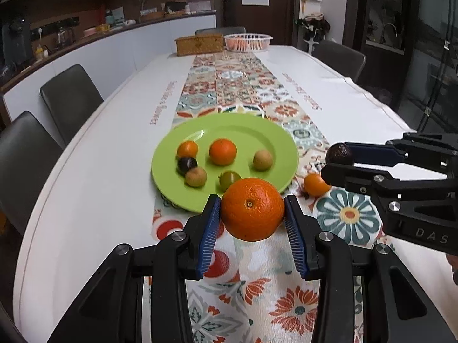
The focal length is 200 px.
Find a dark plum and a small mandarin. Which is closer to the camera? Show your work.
Dark plum: pixel (187, 164), depth ≈ 25.4 cm
Small mandarin: pixel (315, 184), depth ≈ 22.9 cm
Compare the depths: 22.9 < 25.4
Closer to the camera: small mandarin
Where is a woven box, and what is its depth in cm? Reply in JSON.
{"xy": [199, 44], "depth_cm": 88.0}
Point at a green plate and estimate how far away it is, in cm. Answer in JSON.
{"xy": [273, 137], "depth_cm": 31.8}
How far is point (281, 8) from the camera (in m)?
1.933
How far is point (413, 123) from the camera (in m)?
1.072
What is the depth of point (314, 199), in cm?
24.0
